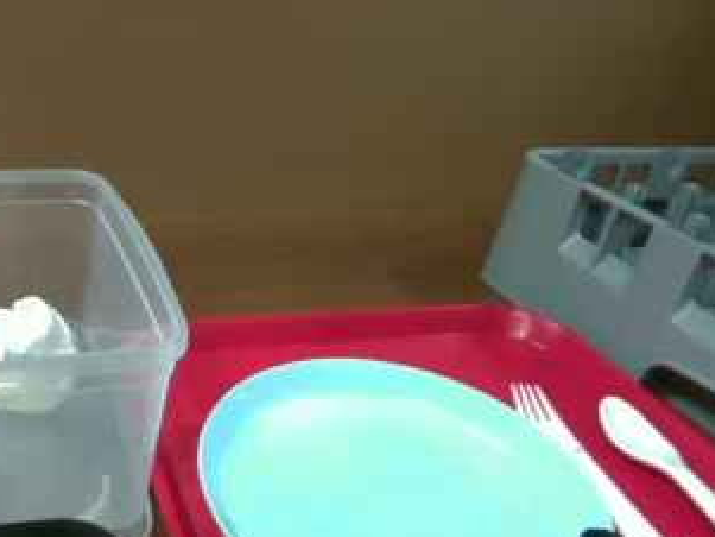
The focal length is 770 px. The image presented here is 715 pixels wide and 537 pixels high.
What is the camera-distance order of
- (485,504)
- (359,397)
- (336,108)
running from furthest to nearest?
(336,108), (359,397), (485,504)

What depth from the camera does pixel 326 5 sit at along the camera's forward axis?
61.5cm

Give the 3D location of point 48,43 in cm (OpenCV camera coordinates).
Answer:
(-21.9, -16.2, 52.5)

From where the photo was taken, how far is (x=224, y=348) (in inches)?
17.84

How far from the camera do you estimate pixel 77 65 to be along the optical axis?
541 millimetres

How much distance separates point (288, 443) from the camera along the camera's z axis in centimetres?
38.5

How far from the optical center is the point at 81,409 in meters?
0.26

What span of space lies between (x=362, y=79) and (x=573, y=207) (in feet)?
0.69

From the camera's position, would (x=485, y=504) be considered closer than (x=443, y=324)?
Yes

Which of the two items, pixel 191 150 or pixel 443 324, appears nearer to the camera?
pixel 443 324

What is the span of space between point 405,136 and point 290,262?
0.606 feet

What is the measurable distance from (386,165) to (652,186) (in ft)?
0.69

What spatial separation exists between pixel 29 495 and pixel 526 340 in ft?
1.17

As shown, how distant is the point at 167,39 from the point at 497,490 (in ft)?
1.28

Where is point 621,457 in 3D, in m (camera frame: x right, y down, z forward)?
(0.135, 0.100, 0.435)

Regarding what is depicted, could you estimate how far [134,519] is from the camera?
11.97 inches

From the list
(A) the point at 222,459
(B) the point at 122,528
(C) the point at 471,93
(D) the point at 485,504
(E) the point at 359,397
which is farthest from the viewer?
(C) the point at 471,93

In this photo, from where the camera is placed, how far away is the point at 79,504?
28.1 cm

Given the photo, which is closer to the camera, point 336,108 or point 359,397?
point 359,397

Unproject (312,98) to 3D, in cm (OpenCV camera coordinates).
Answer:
(-3.9, -13.9, 64.5)

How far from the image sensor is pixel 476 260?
656 mm

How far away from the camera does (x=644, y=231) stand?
52.5 cm

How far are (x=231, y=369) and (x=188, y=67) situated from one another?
0.868 feet
